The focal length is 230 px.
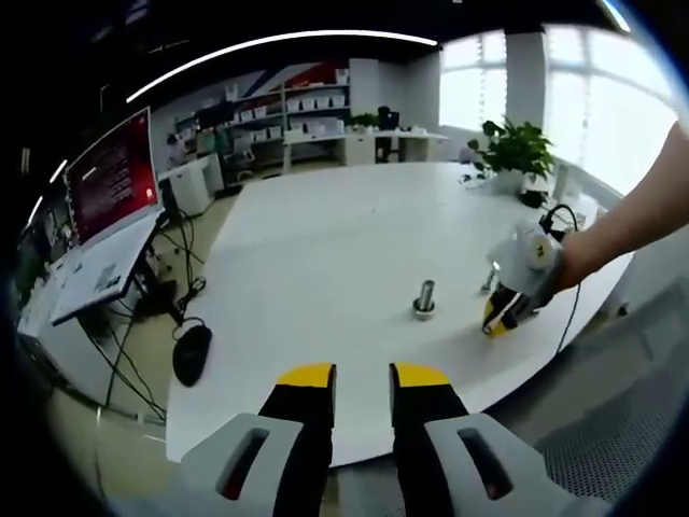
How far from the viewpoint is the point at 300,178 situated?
3.353ft

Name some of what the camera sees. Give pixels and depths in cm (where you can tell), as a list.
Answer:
- stud (425,298): 33.0 cm
- red-lit monitor (111,178)
- black mouse (192,352): 26.5 cm
- potted plant (517,151): 70.0 cm

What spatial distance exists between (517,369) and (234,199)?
3922mm

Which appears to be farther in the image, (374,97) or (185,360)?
(374,97)

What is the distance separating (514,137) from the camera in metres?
0.70

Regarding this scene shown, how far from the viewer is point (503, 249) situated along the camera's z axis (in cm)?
20.5

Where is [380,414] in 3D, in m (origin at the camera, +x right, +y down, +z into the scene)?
(0.026, 0.182, 0.232)

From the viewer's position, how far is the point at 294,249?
0.52 meters

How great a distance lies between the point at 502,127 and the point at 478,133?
277.8cm

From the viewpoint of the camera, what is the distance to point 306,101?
404.3cm

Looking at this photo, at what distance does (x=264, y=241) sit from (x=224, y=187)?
12.069 ft

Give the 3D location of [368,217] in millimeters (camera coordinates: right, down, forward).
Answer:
(28, -132, 642)

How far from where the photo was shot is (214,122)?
2598 millimetres

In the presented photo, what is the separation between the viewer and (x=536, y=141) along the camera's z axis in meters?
0.65

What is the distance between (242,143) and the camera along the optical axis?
13.867 feet

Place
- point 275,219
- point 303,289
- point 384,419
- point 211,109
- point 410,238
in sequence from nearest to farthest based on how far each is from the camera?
1. point 384,419
2. point 303,289
3. point 410,238
4. point 275,219
5. point 211,109

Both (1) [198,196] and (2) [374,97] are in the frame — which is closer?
(1) [198,196]

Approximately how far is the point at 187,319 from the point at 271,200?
0.57m
